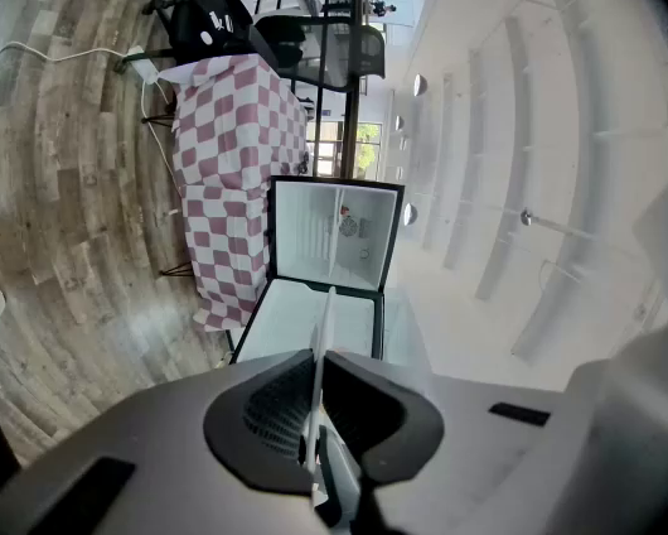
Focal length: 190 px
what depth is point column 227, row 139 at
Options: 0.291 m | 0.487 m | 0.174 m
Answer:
0.487 m
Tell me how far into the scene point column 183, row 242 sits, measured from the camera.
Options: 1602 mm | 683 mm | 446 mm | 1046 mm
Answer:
1046 mm
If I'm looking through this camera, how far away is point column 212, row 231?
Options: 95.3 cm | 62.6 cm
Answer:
62.6 cm
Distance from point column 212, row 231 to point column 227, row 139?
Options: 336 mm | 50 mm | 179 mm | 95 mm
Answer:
336 mm
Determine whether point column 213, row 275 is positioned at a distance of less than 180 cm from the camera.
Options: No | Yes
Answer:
Yes
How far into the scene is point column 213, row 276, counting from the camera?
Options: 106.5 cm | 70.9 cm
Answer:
70.9 cm
